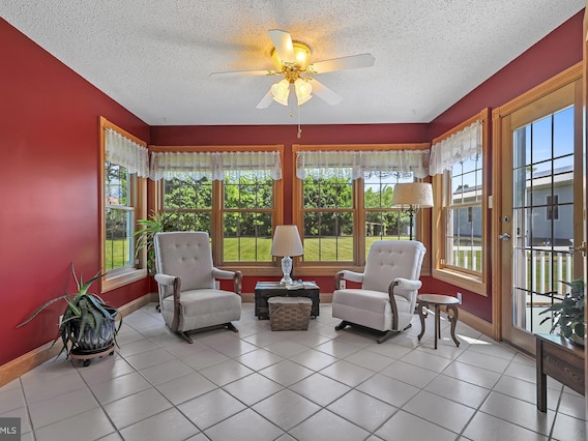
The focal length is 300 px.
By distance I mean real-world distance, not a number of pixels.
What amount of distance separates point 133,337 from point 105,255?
3.22 feet

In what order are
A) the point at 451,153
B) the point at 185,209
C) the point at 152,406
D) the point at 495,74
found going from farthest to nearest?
the point at 185,209, the point at 451,153, the point at 495,74, the point at 152,406

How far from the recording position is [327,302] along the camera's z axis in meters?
4.21

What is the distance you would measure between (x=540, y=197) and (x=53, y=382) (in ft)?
13.0

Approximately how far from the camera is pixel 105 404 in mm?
1776

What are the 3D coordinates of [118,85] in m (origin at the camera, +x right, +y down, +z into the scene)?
(-1.82, -1.39, 3.01)

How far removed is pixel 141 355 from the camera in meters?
2.46

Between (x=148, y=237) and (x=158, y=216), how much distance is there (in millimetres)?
325

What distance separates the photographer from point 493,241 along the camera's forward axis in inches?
118

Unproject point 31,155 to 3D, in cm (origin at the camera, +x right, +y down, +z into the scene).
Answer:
(-205, -50, 224)

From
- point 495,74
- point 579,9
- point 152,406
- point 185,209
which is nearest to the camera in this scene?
point 152,406

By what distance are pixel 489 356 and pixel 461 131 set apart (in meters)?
2.30

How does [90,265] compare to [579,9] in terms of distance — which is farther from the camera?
[90,265]

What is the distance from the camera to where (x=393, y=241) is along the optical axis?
336 centimetres

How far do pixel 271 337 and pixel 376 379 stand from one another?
110cm

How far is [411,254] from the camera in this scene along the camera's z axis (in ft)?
10.3

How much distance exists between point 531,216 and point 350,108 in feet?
7.15

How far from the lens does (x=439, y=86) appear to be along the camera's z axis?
10.5ft

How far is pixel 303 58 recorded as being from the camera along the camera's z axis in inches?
91.2

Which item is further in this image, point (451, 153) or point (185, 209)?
point (185, 209)

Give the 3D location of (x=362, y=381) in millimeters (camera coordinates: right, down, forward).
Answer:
(474, 1120, 2107)

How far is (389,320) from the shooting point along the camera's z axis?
2846 millimetres

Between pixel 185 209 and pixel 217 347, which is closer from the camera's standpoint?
pixel 217 347
